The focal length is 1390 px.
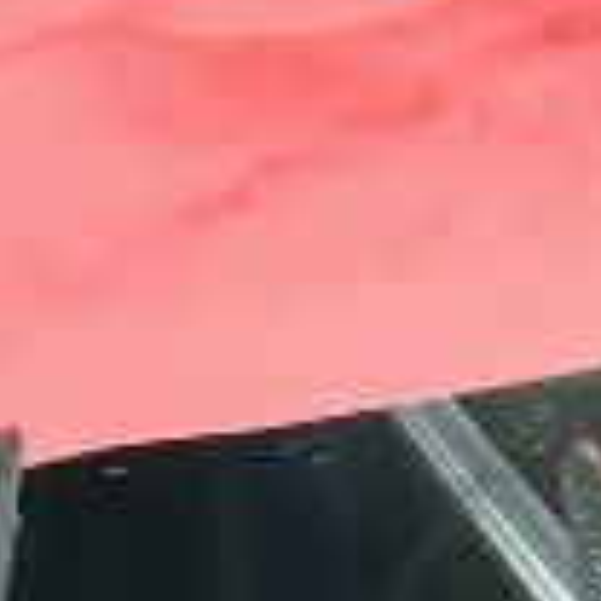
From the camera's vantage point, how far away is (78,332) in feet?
0.937

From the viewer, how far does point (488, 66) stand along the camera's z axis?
30.0 cm

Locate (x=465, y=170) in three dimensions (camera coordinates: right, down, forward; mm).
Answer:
(36, -28, 305)

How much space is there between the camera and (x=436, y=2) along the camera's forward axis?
0.290 m

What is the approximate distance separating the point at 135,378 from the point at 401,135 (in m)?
0.077

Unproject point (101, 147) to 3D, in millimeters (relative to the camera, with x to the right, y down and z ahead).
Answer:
(-39, -30, 272)

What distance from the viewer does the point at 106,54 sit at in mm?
266

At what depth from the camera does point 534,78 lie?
0.305 metres

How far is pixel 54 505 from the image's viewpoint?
0.982 feet

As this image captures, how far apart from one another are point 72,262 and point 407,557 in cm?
11.8

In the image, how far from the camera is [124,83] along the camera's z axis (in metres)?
0.270

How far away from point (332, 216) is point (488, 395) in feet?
0.209

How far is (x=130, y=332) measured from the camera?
0.290 m

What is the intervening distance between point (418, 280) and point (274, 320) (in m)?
0.034

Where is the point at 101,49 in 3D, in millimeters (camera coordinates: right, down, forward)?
(-38, -49, 265)

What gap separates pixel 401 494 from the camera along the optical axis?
0.333m

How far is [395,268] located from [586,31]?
0.218 ft

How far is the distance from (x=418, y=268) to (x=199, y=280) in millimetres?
50
